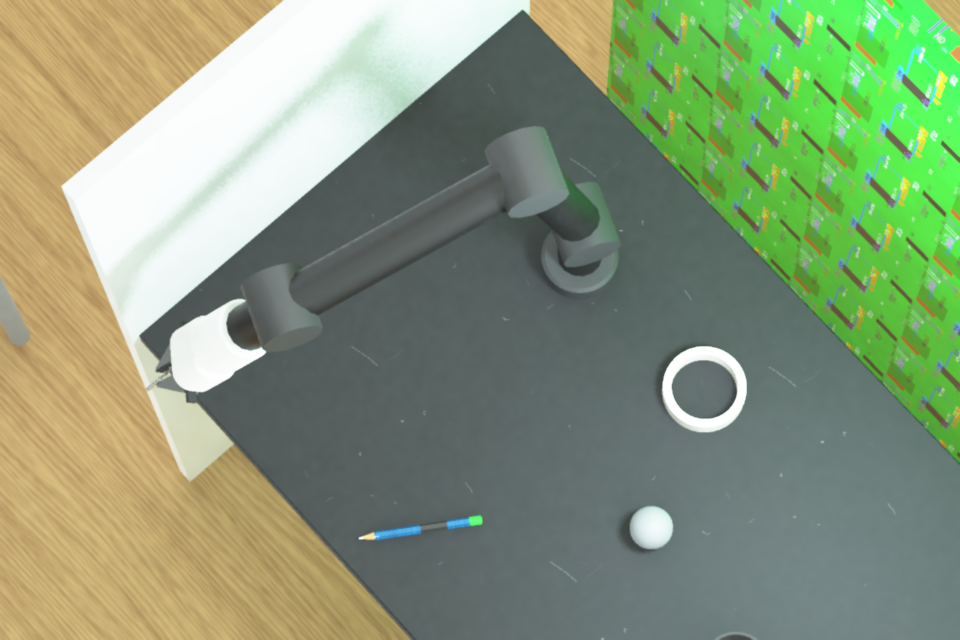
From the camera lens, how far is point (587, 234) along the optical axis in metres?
3.806

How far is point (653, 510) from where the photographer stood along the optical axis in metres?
3.877

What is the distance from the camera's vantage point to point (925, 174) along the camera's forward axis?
3900mm

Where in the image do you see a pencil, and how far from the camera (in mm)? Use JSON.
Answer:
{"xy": [424, 528], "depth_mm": 3908}

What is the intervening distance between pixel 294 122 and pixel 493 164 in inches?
11.62

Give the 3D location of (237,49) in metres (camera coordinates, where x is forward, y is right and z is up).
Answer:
(3.509, -0.243, 0.271)

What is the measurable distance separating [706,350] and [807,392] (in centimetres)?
12.5

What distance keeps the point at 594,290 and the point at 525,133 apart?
0.418 metres

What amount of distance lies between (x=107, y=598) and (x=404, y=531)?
0.842 meters

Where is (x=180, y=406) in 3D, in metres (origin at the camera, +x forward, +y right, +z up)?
(4.346, -0.372, -0.107)

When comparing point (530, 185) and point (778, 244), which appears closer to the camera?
point (530, 185)

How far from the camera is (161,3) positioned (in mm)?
4855

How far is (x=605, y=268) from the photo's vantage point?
3.959 metres

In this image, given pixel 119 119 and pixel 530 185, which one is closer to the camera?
pixel 530 185

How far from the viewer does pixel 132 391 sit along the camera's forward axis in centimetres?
470.7

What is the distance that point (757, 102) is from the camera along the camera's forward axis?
422.5 centimetres

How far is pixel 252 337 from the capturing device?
3679mm
